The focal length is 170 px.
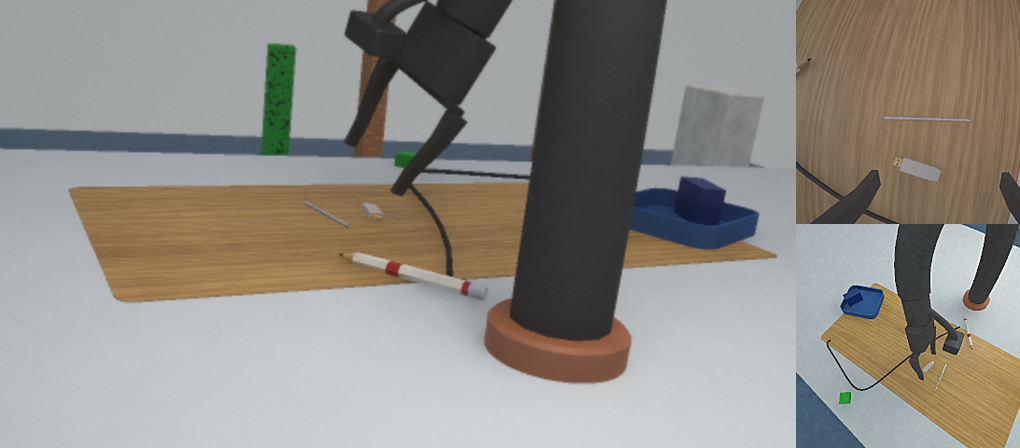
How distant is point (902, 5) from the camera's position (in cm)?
17.0

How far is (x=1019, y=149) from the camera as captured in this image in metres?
0.16

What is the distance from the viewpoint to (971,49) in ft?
0.56

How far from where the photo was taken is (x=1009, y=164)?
0.16 metres

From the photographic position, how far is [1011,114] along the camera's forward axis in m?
0.17

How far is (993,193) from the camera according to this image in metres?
0.15

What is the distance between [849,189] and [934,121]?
4.04 inches

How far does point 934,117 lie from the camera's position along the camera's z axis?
0.16 meters

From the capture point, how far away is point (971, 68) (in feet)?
0.55

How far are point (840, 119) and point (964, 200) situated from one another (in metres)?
0.14

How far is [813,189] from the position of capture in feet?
0.46

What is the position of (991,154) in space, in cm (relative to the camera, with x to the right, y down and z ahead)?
(8.5, 4.3, 15.9)

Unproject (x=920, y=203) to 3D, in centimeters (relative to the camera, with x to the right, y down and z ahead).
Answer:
(0.9, 8.6, 14.8)

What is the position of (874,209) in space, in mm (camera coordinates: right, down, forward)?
(-35, 90, 144)
